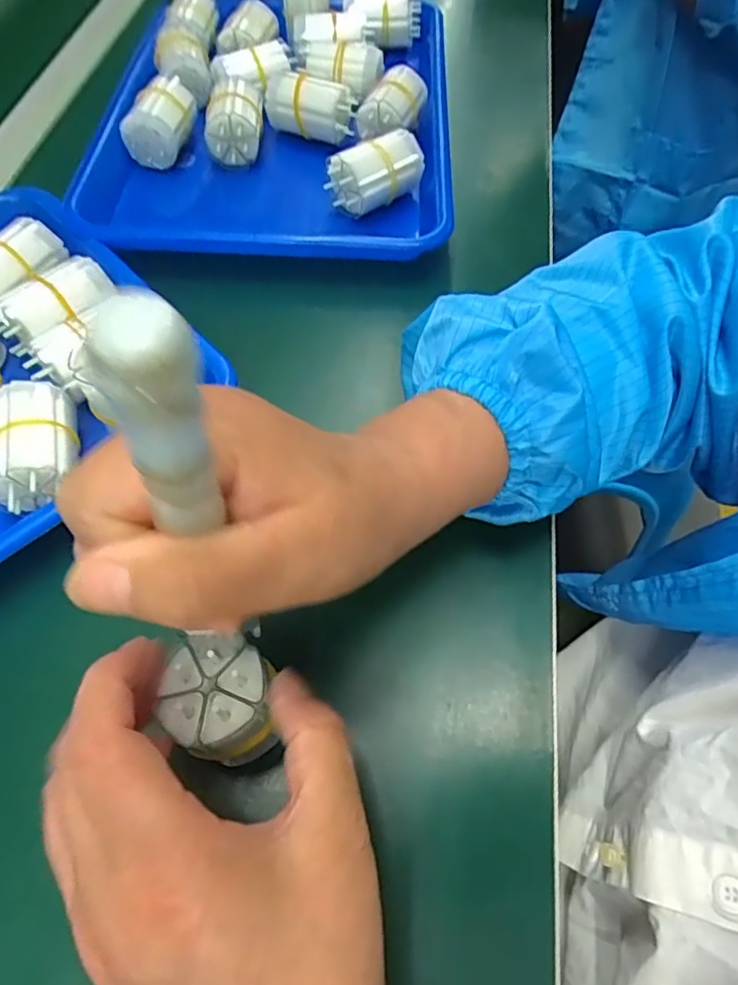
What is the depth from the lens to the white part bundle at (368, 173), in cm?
40.1
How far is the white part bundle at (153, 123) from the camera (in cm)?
43.7
